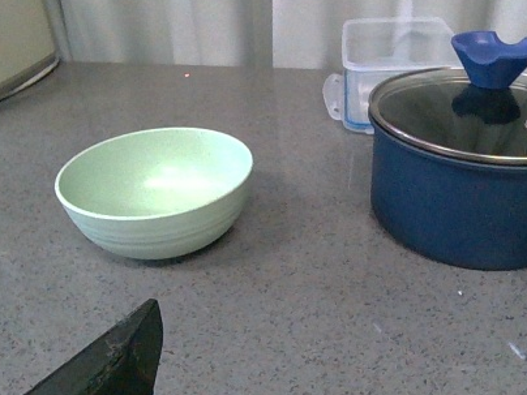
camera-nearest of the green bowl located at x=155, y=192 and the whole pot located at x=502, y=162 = whole pot
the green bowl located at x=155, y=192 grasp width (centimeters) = 12
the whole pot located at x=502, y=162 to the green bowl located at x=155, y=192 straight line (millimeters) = 266
